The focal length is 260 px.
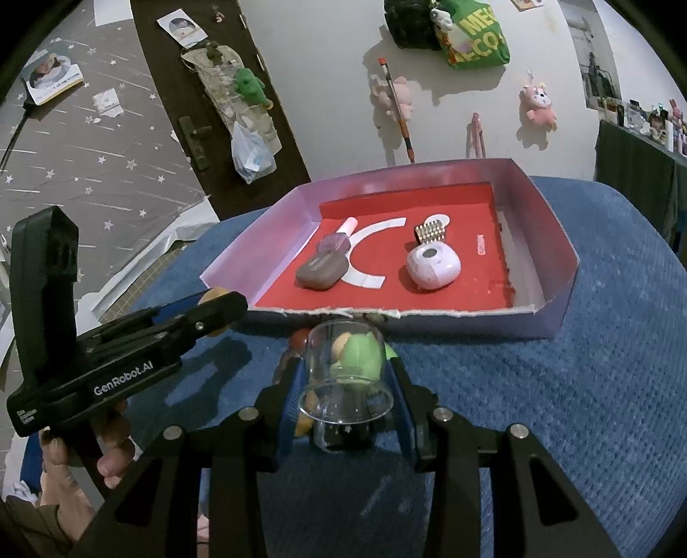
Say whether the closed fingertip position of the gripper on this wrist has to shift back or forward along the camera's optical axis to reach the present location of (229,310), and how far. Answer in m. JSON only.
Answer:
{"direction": "forward", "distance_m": 0.026}

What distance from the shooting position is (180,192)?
2.475ft

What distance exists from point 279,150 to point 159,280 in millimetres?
1104

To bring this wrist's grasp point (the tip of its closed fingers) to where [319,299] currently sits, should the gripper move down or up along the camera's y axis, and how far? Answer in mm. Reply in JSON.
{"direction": "up", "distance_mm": 35}

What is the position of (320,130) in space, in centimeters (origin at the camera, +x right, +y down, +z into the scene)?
(-13.9, -99.8, 133.8)

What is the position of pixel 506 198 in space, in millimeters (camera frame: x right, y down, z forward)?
(208, -128, 275)

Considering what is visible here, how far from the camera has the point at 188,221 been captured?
2.590 ft

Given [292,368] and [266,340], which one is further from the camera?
[266,340]

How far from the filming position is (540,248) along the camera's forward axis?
0.590 ft

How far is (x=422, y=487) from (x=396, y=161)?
1.541 metres

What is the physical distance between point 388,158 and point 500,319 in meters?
1.466

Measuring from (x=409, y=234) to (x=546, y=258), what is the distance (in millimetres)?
171

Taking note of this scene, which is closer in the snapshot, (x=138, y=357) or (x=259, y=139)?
(x=138, y=357)

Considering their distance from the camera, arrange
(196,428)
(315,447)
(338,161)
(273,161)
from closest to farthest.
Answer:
(315,447)
(196,428)
(273,161)
(338,161)

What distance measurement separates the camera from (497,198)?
11.08 inches

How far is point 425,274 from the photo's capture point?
214 mm

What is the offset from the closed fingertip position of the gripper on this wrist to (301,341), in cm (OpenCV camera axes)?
(-3.5, -0.3, 7.2)

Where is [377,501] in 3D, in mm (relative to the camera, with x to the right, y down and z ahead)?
(19, 116, 117)

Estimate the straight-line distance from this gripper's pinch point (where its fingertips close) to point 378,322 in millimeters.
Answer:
62

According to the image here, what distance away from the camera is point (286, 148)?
53.24 inches

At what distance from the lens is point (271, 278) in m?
0.329

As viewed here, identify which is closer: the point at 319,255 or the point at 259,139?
the point at 319,255

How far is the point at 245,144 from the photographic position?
3.185 ft

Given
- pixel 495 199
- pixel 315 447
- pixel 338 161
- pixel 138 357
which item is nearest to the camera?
pixel 138 357

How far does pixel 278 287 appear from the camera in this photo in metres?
0.305

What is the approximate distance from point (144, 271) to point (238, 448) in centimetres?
86.5
